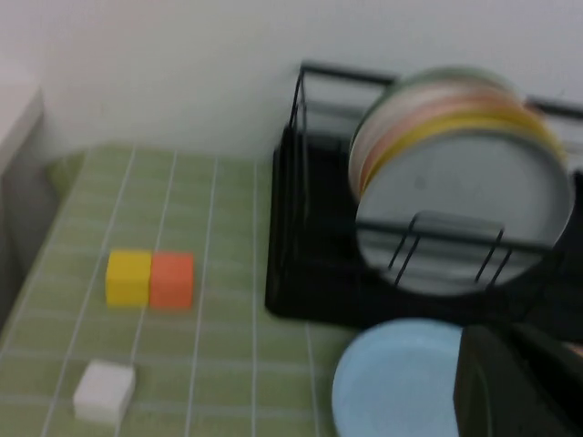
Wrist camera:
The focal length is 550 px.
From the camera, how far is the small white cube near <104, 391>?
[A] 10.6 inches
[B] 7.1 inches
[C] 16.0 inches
C
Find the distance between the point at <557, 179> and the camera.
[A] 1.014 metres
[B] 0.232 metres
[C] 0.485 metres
C
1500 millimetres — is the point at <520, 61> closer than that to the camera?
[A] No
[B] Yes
B
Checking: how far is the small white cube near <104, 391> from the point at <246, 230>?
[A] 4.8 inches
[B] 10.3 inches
B
